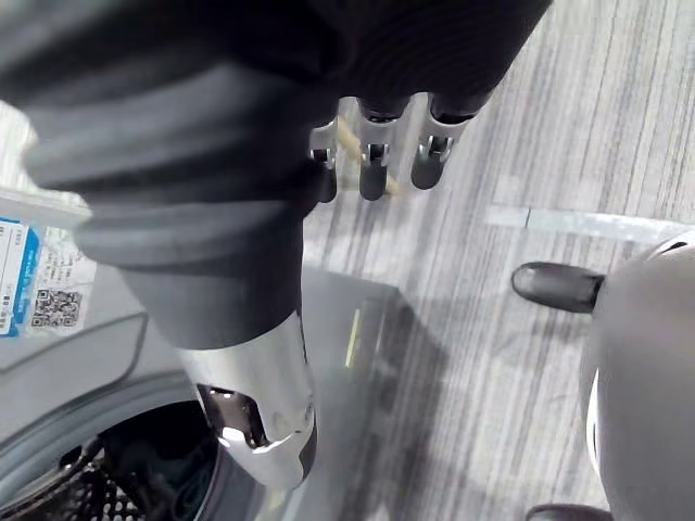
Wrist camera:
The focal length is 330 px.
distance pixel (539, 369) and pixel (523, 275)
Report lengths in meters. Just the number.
0.148

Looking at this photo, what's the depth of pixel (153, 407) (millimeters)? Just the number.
249

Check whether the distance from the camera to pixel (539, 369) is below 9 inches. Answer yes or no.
No.

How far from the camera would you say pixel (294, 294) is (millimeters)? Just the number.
69

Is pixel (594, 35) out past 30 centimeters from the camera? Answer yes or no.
Yes.

